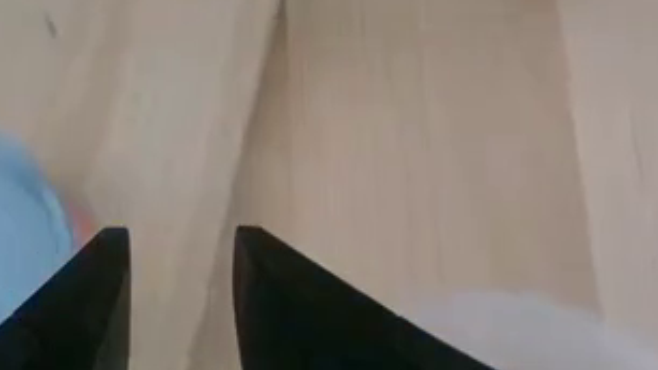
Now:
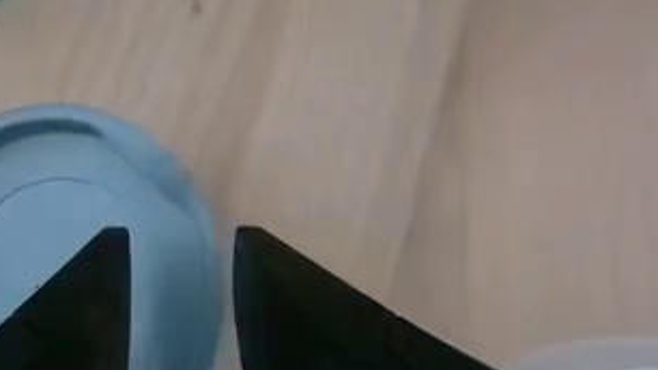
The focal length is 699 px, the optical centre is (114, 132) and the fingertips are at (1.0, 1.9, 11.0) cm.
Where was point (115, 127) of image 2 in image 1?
out of view
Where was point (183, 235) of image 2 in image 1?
[43, 230]
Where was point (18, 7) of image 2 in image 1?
out of view
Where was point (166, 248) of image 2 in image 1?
[28, 242]
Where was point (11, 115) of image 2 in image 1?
out of view
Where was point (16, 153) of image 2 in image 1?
out of view
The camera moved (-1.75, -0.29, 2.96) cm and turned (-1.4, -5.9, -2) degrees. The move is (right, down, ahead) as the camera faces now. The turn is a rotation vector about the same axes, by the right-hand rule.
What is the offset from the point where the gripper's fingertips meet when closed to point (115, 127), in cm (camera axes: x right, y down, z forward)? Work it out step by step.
Same point in image 1: out of view, so can't triangulate
Estimated depth ≈ 12.7 cm
Right of the camera = (x - centre x) * depth / focal length = (115 - 114) * 12.7 / 699 = 0.0 cm
Down from the camera = (y - centre y) * depth / focal length = (127 - 132) * 12.7 / 699 = -0.1 cm
Offset = (right, down, depth) - fingertips = (0.0, -0.1, 12.7) - (1.0, 1.9, 11.0) = (-1.0, -2.0, 1.7) cm
If I closed now, would that point be between the fingertips? no
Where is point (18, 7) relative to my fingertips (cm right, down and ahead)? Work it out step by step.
Same point in image 1: out of view, so can't triangulate
Estimated depth ≈ 19.9 cm
Right of the camera = (x - centre x) * depth / focal length = (18 - 114) * 19.9 / 699 = -2.7 cm
Down from the camera = (y - centre y) * depth / focal length = (7 - 132) * 19.9 / 699 = -3.6 cm
Offset = (right, down, depth) - fingertips = (-2.7, -3.6, 19.9) - (1.0, 1.9, 11.0) = (-3.7, -5.5, 8.9) cm
If I closed now, would that point be between the fingertips? no
